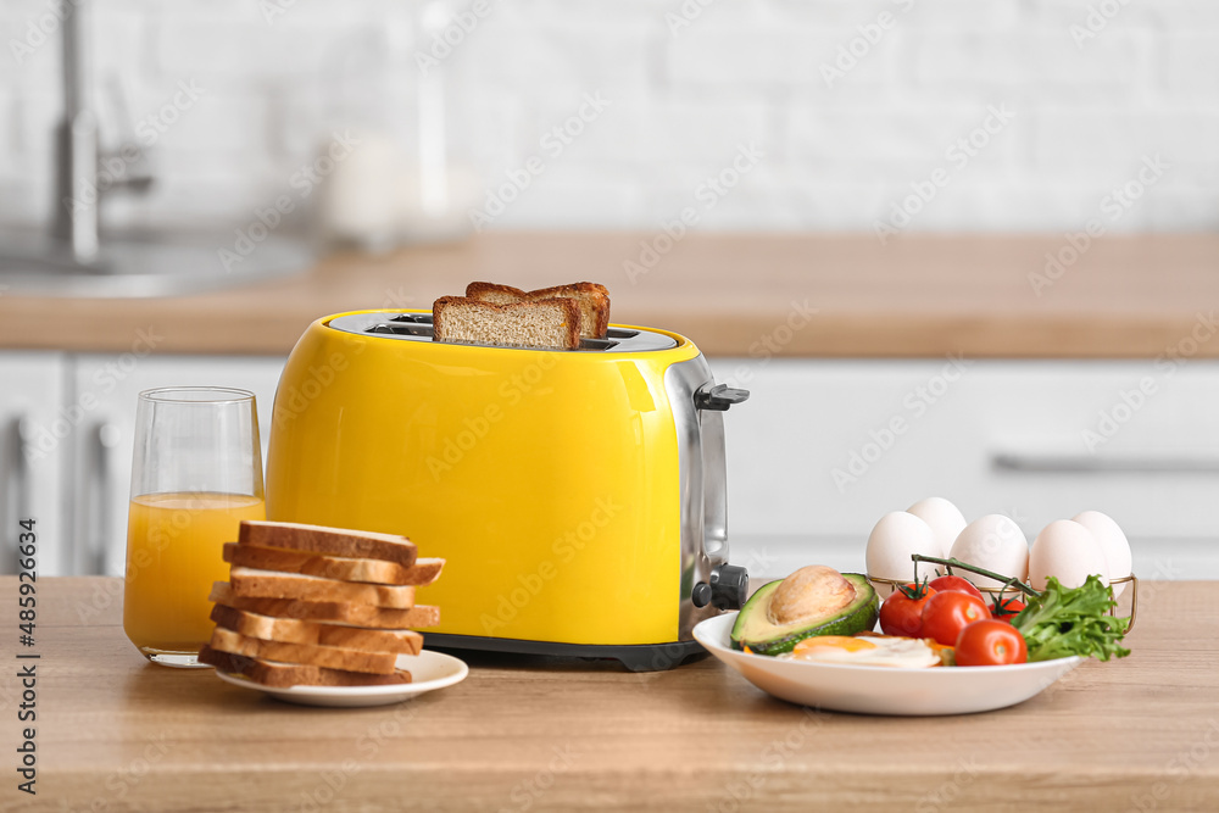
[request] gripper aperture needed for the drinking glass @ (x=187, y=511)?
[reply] approximately 0.08 metres
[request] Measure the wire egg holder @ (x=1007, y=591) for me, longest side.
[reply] approximately 0.17 metres
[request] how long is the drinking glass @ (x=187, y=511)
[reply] approximately 0.16 metres
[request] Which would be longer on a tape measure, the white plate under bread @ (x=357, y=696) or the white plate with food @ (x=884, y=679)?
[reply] the white plate with food
